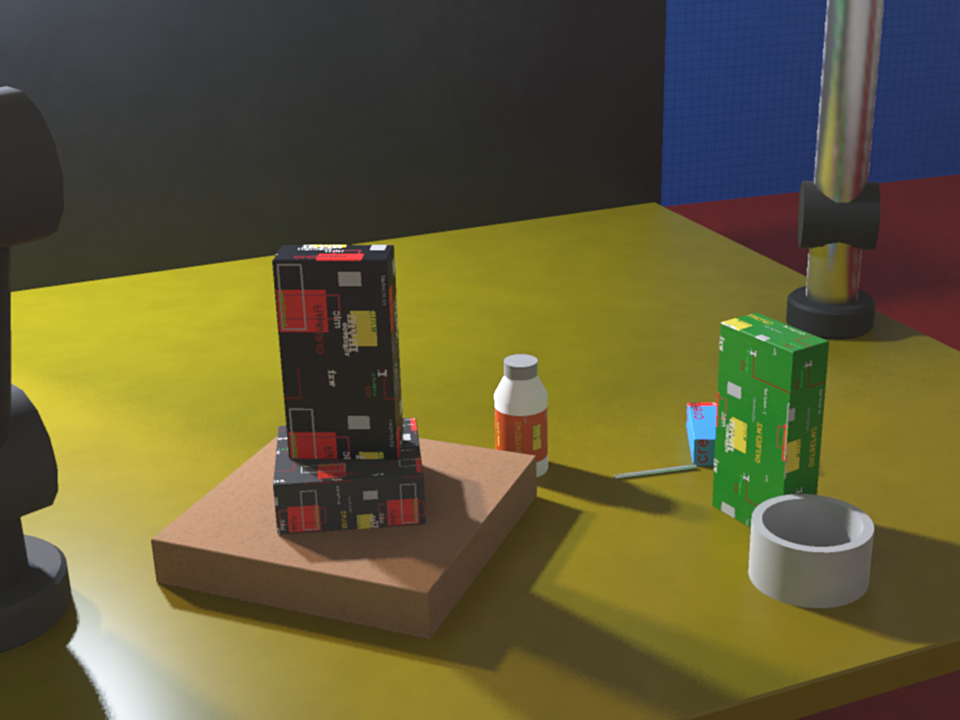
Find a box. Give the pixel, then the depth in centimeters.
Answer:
[339, 351], 103.4 centimeters

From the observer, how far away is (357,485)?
1039mm

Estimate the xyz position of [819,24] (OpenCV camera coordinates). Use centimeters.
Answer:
(105.1, -103.9, 416.1)

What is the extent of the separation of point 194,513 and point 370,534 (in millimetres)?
151

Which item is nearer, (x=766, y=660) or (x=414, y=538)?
(x=766, y=660)

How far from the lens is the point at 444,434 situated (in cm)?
130.5

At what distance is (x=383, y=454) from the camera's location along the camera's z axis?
41.93 inches

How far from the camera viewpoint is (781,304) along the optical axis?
5.322 ft

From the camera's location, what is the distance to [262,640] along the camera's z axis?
0.98 metres

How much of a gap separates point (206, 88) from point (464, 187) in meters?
0.40

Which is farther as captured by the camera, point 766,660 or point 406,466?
point 406,466

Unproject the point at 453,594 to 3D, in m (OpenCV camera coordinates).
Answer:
(-0.020, 0.177, 1.015)

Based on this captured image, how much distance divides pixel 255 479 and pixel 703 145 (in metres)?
3.27

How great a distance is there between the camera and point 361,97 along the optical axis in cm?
182.2

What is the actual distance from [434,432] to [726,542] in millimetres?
332

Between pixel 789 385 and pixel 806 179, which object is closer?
pixel 789 385

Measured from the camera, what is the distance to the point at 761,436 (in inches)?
42.63

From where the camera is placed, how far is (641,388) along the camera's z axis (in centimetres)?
139.7
